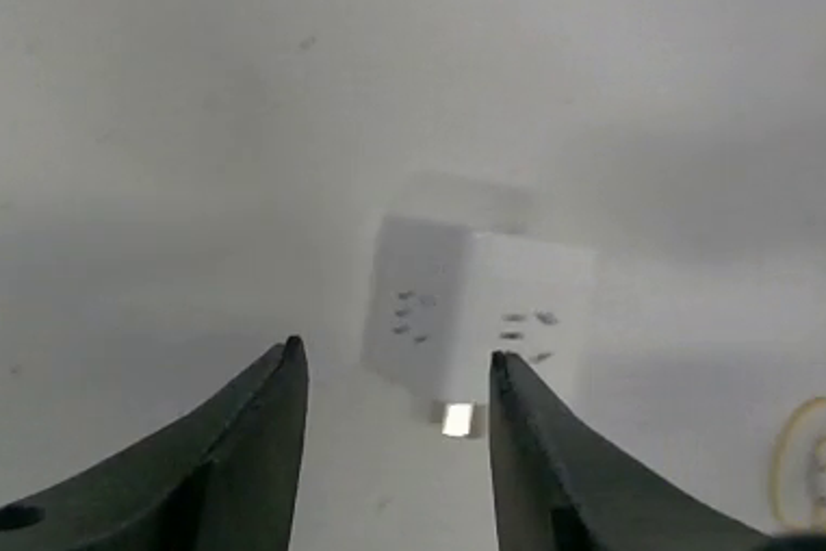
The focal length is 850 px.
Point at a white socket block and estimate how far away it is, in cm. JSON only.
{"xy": [460, 293], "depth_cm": 28.1}
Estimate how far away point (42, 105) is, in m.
0.255
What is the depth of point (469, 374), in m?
0.284
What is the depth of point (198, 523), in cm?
8.2
